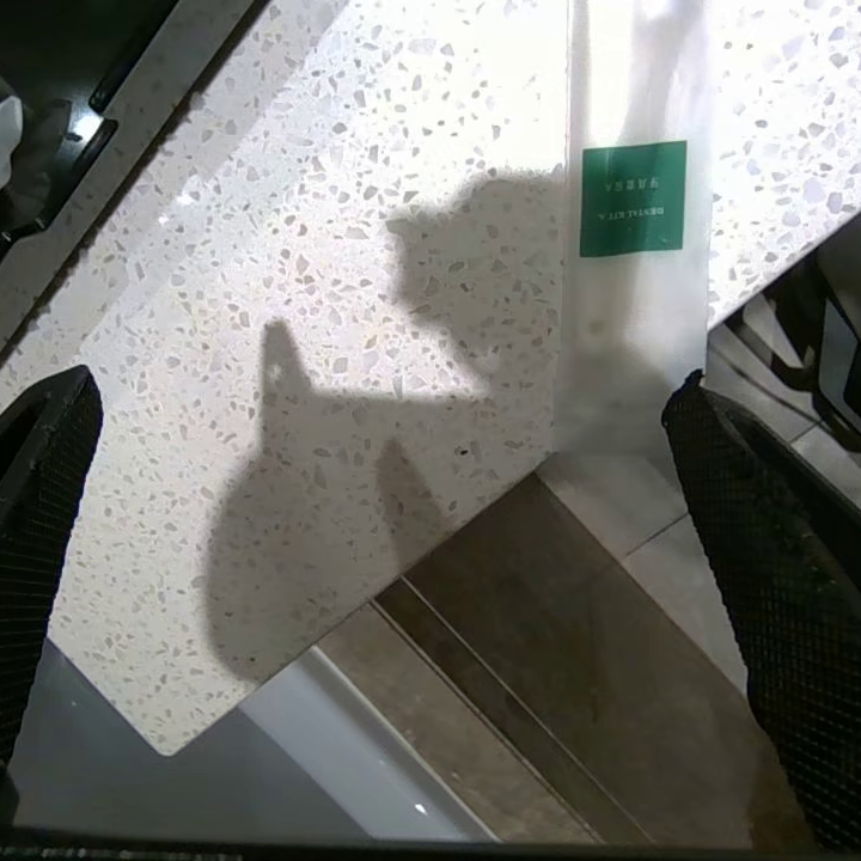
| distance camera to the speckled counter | 25.0 centimeters. |
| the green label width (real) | 2.7 centimeters. |
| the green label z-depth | 20.7 centimeters. |
